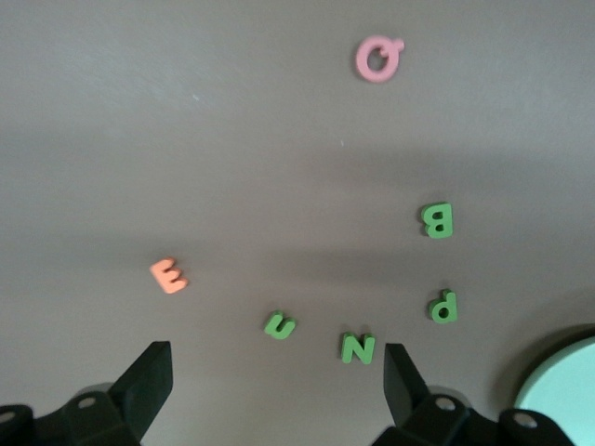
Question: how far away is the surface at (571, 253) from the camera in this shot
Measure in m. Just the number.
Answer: 0.342

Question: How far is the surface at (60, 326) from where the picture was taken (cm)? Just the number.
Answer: 35.3

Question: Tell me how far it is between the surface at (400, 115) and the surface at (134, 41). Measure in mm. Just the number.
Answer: 222

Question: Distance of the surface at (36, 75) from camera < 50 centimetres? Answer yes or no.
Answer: Yes.

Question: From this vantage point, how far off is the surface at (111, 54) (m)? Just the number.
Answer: 0.283

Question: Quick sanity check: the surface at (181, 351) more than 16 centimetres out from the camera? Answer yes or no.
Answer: Yes.

